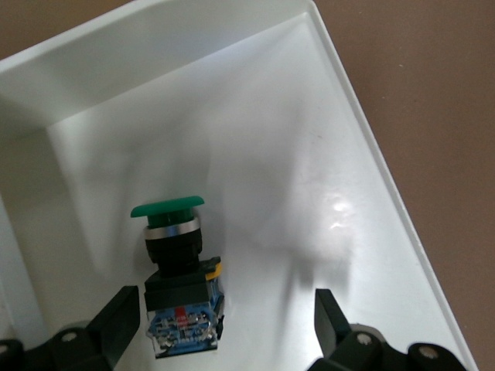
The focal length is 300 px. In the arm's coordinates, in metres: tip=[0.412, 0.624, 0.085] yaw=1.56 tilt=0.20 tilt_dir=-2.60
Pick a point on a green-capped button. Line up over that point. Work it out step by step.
Green-capped button: at (174, 212)
Going straight down, the gripper lands at: (232, 289)
Error right in the image ≈ -0.025 m
Error up in the image ≈ 0.047 m
Image right, in the arm's axes = (cos(yaw), sin(yaw)) = (cos(1.56), sin(1.56)) = (0.011, 1.000)
Image up, in the arm's axes = (-sin(yaw), cos(yaw)) = (-1.000, 0.011)
Move = error right · image right + error up · image up = -0.025 · (0.011, 1.000) + 0.047 · (-1.000, 0.011) = (-0.047, -0.024) m
Target = tip + move = (0.412, 0.624) + (-0.047, -0.024) = (0.365, 0.600) m
Length of the move = √((-0.047)² + (-0.024)²) = 0.053 m
Already lined up (within 0.02 m)? 0.053 ≥ 0.02, so no
